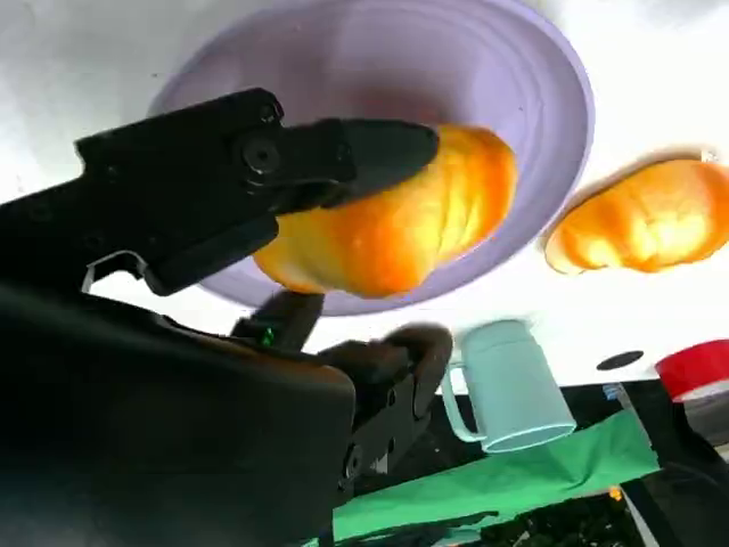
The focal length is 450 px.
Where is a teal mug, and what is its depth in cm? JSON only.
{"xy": [522, 413], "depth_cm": 34.9}
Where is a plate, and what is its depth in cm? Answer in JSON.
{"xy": [486, 63], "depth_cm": 17.4}
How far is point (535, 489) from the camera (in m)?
0.847
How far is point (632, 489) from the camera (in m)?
1.093
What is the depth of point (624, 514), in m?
3.298
